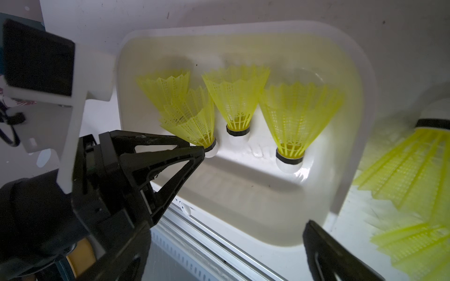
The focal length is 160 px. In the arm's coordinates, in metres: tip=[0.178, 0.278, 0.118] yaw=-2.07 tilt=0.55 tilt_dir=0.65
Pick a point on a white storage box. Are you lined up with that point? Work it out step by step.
White storage box: pixel (365, 97)
Going straight down, the gripper lands at: (270, 165)
Error right in the picture ≈ 0.062 m
Error up in the picture ≈ 0.072 m
Picture right, in the arm's axes = (cos(yaw), sin(yaw)) = (cos(-2.07), sin(-2.07)) = (-0.479, -0.878)
Picture up, in the arm's axes = (-sin(yaw), cos(yaw)) = (0.878, -0.479)
Move = error right · picture right + error up · picture up = 0.062 · (-0.479, -0.878) + 0.072 · (0.878, -0.479) = (0.034, -0.089) m
Target = tip + move = (0.178, 0.278) + (0.034, -0.089) = (0.212, 0.189) m
Length of the move = √(0.034² + (-0.089)²) = 0.095 m
Lined up (within 0.02 m)? 0.095 ≥ 0.02, so no
